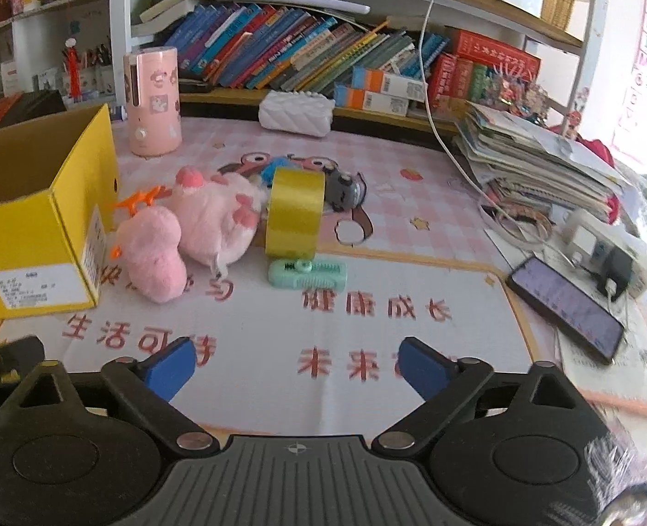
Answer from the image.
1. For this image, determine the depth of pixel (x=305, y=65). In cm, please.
62.0 centimetres.
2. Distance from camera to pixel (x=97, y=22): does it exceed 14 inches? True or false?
True.
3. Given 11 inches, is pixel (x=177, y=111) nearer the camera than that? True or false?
False.
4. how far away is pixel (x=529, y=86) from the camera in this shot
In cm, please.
56.5 centimetres.
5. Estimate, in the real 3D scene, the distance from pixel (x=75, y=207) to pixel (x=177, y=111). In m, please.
0.305 metres.
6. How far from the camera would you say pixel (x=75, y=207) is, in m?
0.212 metres.
